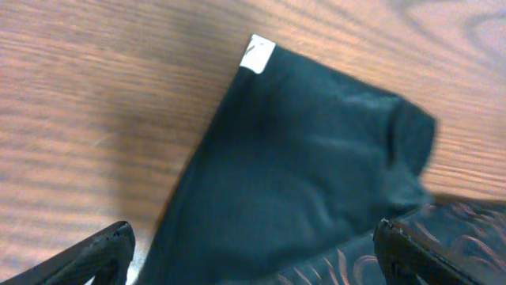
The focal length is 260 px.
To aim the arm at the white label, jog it 0.006 metres right and 0.050 metres up.
